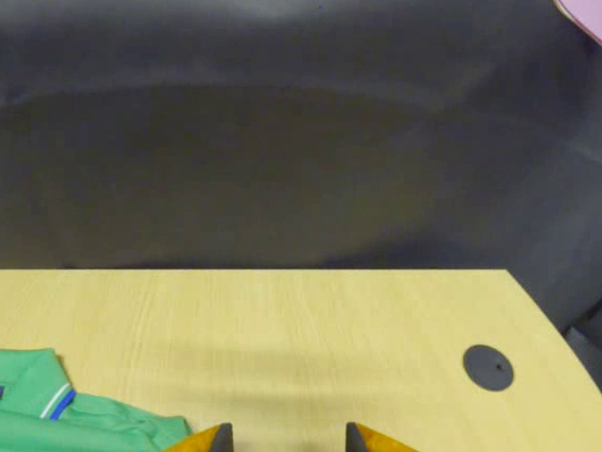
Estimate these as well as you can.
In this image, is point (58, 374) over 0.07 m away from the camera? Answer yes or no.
Yes.
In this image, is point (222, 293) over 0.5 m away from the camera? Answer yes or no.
No.
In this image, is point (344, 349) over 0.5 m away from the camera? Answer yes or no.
No.
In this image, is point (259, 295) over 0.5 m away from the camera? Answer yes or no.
No.
